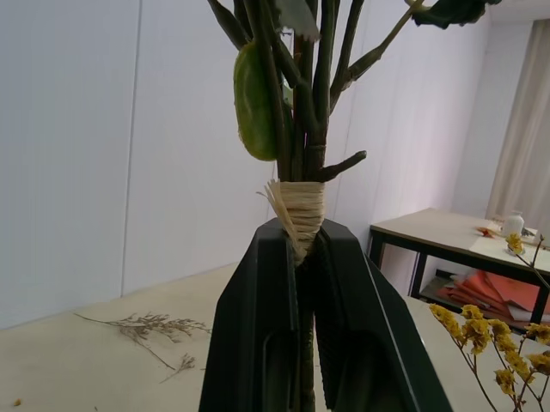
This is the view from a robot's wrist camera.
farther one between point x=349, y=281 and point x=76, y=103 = Point x=76, y=103.
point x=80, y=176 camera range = 48.2 centimeters.
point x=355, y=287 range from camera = 6.6 centimeters.
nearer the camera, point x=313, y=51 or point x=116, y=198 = Point x=313, y=51.
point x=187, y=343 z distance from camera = 46.5 centimeters.
